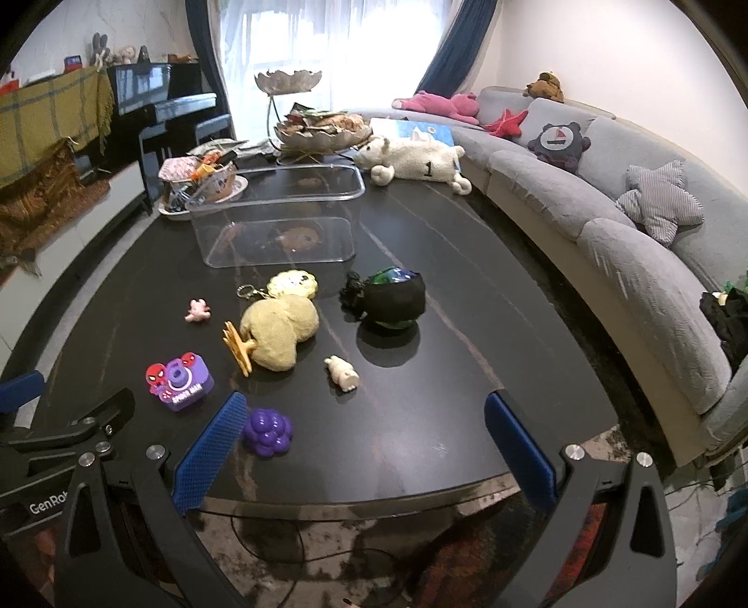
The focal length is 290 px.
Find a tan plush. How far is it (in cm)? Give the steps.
Location: (284, 322)
Edge pixels: (247, 308), (299, 342)
Apparent span = √((299 − 247)² + (342 − 308)²) = 62 px
Physical span ≈ 5.5 cm
Depth = focal length × physical span / apparent span = 290 × 5.5 / 62 = 25.7 cm
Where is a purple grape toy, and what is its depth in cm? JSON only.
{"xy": [269, 431], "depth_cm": 18.3}
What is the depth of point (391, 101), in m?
2.337
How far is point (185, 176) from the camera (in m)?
0.467
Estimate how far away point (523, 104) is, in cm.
158.6
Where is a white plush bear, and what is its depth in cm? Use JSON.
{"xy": [406, 159], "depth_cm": 62.7}
